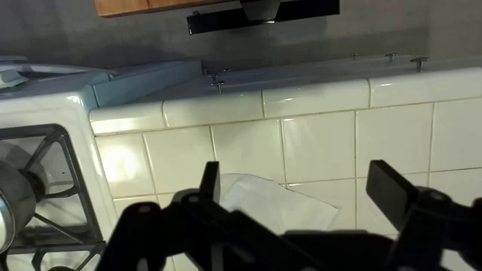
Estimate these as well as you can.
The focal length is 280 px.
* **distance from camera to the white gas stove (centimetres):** 46
